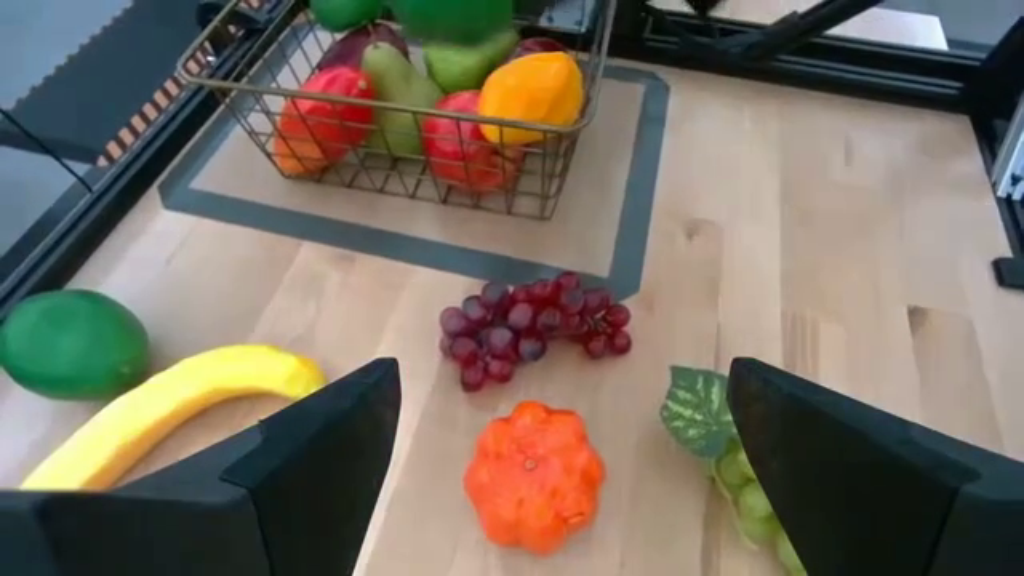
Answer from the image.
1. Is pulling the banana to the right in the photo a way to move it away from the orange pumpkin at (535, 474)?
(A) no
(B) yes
(A) no
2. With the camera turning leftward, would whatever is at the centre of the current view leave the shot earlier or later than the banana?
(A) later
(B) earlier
(B) earlier
